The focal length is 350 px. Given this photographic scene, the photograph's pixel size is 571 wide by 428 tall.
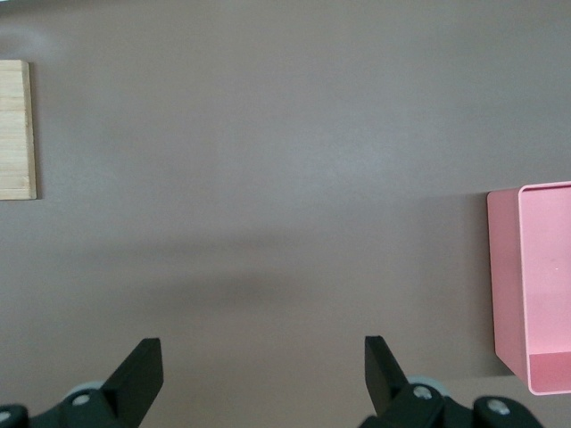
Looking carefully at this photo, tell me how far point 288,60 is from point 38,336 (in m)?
0.674

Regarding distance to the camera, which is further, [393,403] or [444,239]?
[444,239]

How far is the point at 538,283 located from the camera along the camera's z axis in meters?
0.610

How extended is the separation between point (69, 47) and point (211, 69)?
0.255 metres

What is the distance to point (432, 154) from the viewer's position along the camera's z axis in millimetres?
601

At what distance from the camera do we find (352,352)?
2.047 ft

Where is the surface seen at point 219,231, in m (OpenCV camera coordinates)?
(-0.120, 0.028, 0.615)

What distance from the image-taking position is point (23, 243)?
620 millimetres

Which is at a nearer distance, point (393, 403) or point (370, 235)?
point (393, 403)

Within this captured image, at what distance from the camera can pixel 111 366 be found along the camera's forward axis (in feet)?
2.068

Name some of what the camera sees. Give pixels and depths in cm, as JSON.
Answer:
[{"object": "pink bin", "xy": [535, 277], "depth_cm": 61.0}]

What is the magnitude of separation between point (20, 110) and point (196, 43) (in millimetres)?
326

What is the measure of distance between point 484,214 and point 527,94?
0.220 m

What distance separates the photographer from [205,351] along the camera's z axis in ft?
2.057

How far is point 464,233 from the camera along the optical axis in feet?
1.997

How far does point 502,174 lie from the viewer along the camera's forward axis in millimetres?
601

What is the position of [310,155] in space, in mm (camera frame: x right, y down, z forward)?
(41, -105, 605)

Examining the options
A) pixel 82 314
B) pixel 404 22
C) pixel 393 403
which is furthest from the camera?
pixel 82 314
